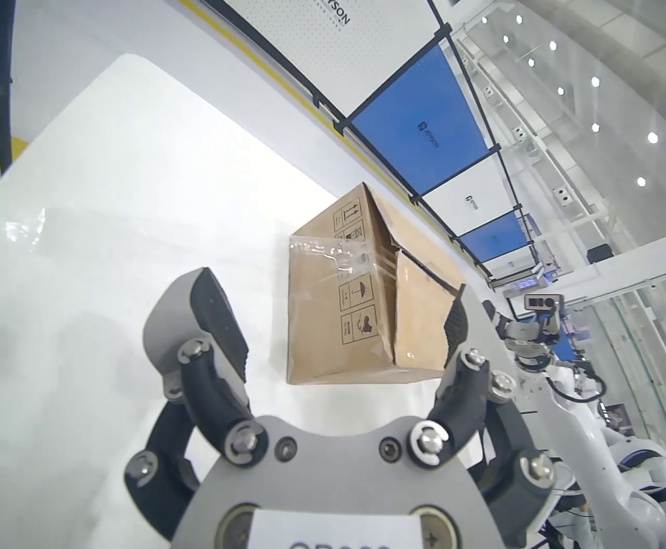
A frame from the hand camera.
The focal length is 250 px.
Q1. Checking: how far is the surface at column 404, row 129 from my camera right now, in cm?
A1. 240.2 cm

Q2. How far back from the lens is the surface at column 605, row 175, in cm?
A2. 425.9 cm

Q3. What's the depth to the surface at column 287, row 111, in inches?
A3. 70.3 in

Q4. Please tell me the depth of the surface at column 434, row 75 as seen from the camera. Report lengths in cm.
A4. 198.4 cm

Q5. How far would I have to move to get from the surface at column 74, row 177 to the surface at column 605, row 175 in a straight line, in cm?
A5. 689.5 cm

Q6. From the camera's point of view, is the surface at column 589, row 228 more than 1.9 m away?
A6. Yes

